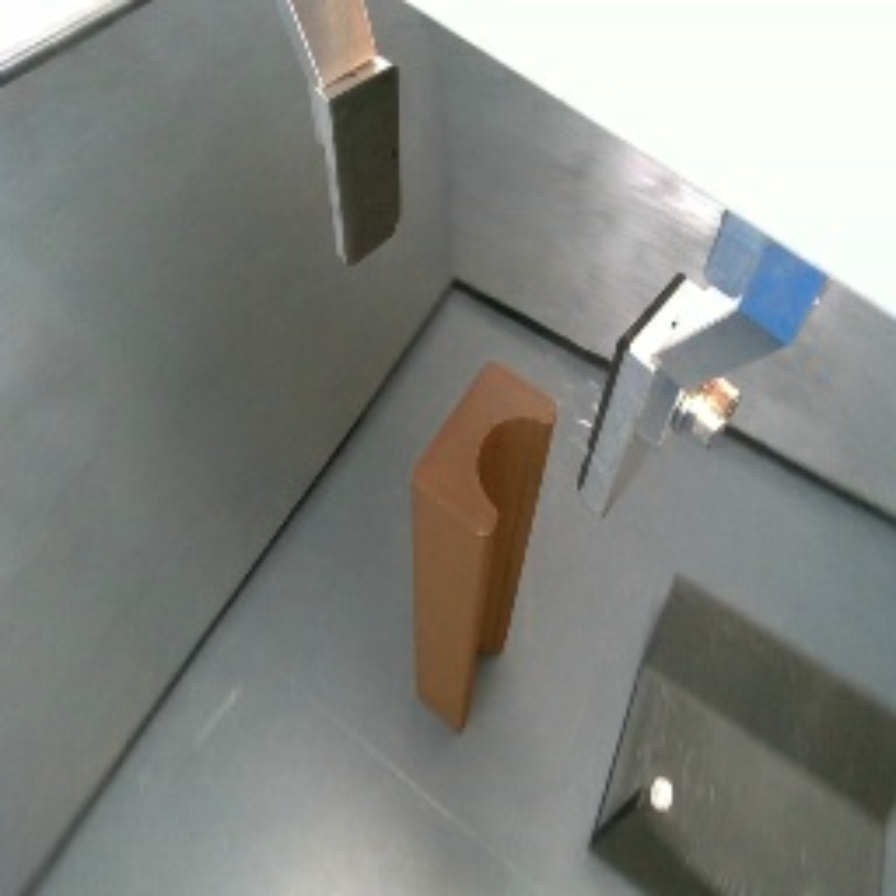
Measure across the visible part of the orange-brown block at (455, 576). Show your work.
Actual span ≈ 15.0 cm
Edges: (427, 706), (502, 367)
Span in pixels = √((502 − 427)² + (706 − 367)²) = 347 px
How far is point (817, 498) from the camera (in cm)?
35.1
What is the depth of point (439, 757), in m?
0.28
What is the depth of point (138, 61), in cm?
28.5
